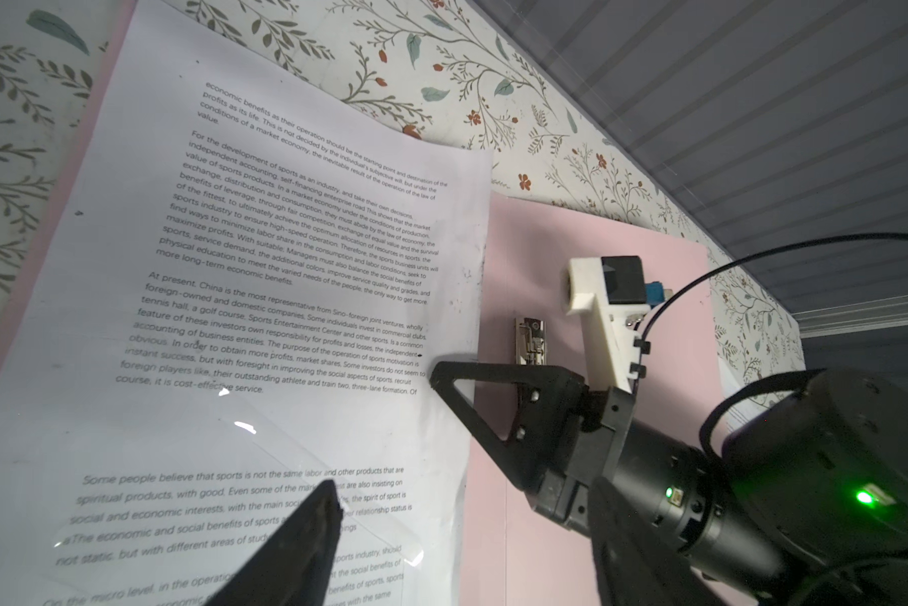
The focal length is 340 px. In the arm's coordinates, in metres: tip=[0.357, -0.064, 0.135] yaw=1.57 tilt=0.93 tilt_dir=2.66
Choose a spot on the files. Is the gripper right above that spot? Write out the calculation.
Files: at (292, 263)
Going straight down, the gripper lands at: (347, 463)
Gap right in the image: about -0.043 m
Gap up in the image: about 0.102 m
Image right, in the arm's axes = (cos(yaw), sin(yaw)) = (cos(1.57), sin(1.57)) = (0.001, 1.000)
Image up, in the arm's axes = (-sin(yaw), cos(yaw)) = (-1.000, 0.001)
Move = gap right * image right + gap up * image up = -0.043 * (0.001, 1.000) + 0.102 * (-1.000, 0.001) = (-0.102, -0.043) m
New position = tip + move = (0.357, -0.064) + (-0.102, -0.043) = (0.255, -0.107) m
Distance to move = sqrt((-0.102)^2 + (-0.043)^2) = 0.111 m
Lined up (within 0.02 m)? 0.111 >= 0.02, so no
